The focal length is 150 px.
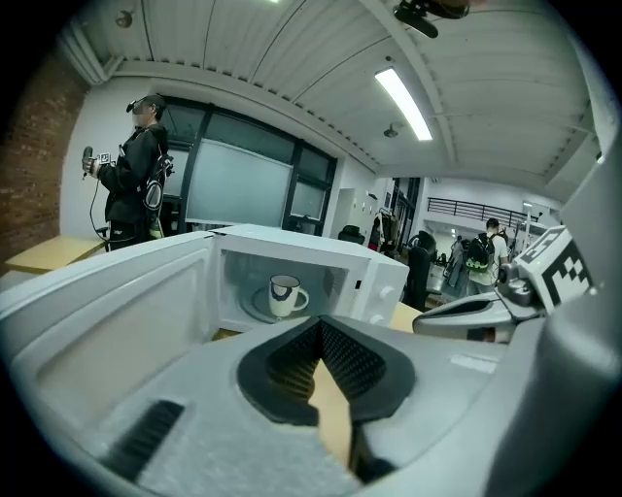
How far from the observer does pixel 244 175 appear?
210.5 centimetres

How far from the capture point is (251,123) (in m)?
1.903

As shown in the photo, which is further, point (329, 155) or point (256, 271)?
point (329, 155)

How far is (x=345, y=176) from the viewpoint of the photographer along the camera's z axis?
9.307 feet

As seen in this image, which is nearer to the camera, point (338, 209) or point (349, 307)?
point (349, 307)

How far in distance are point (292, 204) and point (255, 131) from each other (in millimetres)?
1457

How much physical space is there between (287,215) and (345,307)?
8.234ft

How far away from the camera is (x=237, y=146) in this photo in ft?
6.345

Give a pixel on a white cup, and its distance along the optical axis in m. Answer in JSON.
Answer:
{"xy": [284, 294], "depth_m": 0.336}

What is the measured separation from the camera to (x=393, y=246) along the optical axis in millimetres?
3761

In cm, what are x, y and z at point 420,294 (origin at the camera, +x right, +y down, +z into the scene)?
(71.8, 32.1, 83.0)

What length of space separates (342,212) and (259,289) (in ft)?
8.329

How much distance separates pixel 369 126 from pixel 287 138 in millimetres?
1467

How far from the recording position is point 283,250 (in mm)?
288

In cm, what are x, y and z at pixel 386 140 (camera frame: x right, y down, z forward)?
(134.6, -197.0, 218.5)

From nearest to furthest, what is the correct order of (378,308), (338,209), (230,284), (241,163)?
(378,308)
(230,284)
(241,163)
(338,209)

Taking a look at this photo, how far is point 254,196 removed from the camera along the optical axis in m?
2.284

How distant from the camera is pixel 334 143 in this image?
8.016 ft
